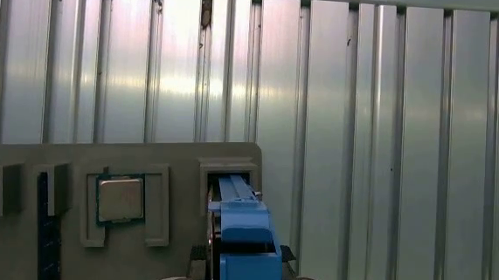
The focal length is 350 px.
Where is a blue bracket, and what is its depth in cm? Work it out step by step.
Location: (251, 258)
Opposite edges: (221, 256), (280, 250)
Size in the image = √((280 - 221)² + (256 - 250)²) = 59 px
Real size ≈ 2.1 cm
Depth = focal length · real size / size in the image = 350 · 2.1 / 59 = 12.5 cm
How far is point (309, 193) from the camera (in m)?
0.28
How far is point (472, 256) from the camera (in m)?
0.28
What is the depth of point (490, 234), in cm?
28.3
